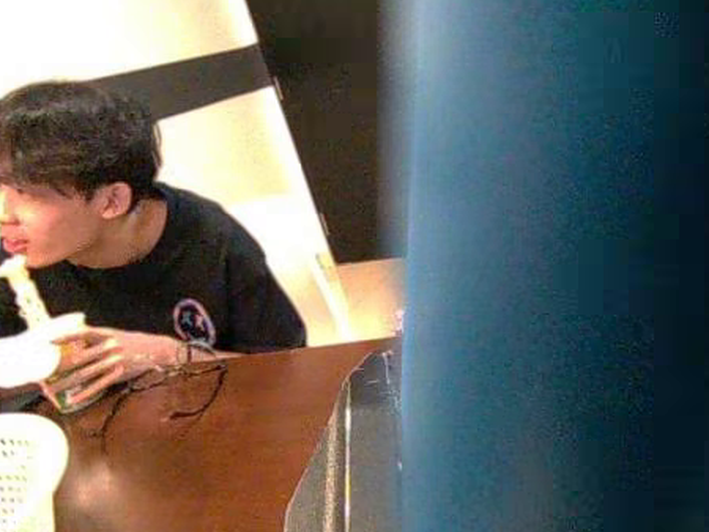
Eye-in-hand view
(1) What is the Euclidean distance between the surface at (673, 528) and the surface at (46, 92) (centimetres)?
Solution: 90.1 cm
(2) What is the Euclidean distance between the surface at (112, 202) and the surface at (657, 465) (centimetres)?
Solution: 88.6 cm
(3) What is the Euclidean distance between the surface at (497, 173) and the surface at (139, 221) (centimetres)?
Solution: 92.0 cm
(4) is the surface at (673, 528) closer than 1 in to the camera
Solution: nope
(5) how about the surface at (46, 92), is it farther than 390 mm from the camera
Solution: yep
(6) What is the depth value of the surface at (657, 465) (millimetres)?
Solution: 60 mm
